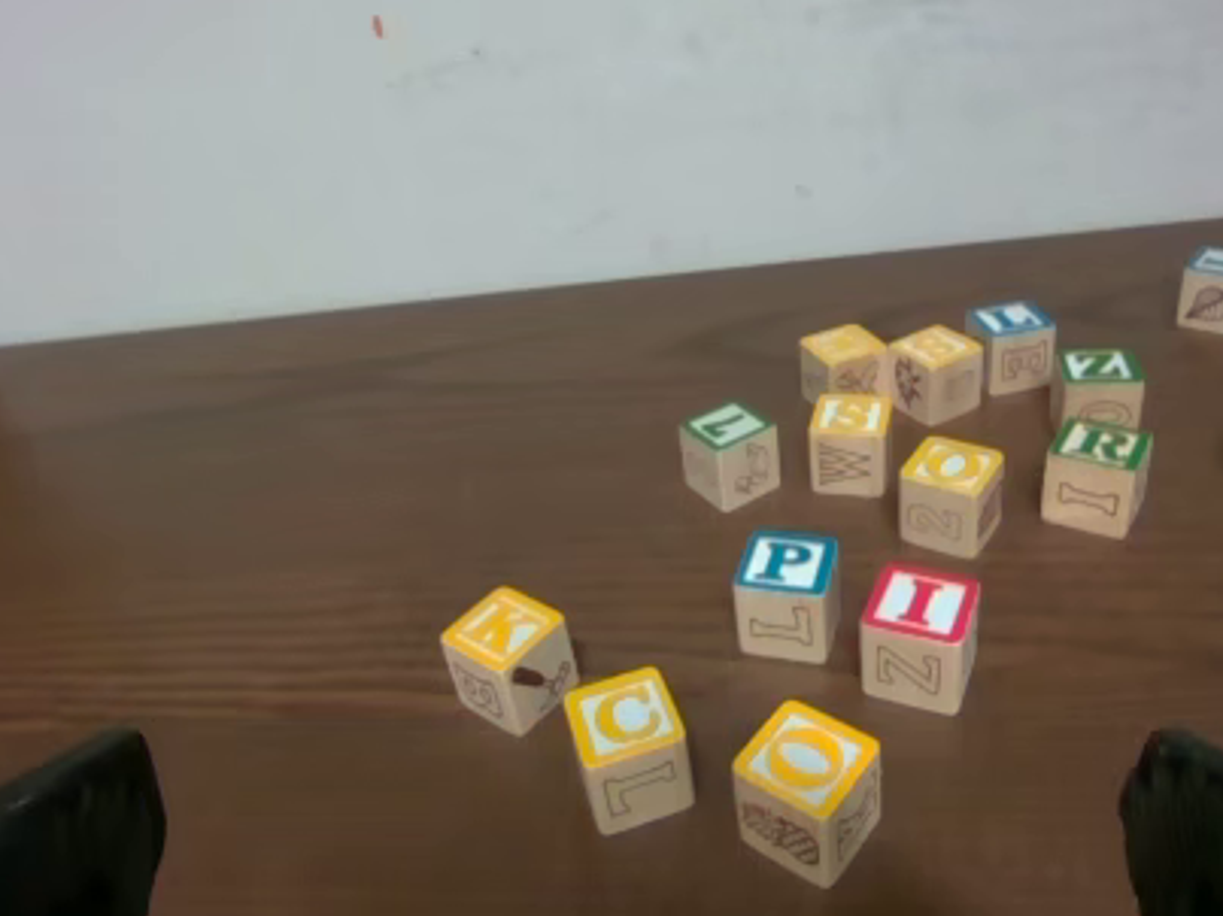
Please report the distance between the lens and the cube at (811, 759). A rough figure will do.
about 26 centimeters

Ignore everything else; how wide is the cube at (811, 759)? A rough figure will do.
about 4 centimeters

